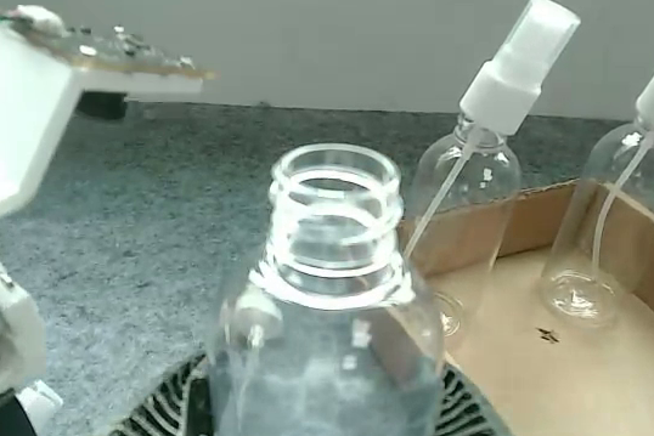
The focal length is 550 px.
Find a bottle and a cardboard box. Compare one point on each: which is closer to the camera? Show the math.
Bottle: pixel (467, 171), depth ≈ 21.5 cm
Cardboard box: pixel (580, 394), depth ≈ 24.5 cm
Depths: 21.5 < 24.5
Closer to the camera: bottle
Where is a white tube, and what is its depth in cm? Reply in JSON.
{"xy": [650, 136], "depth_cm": 22.2}
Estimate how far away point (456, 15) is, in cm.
40.1
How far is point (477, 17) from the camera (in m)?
0.402
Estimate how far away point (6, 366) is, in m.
0.121
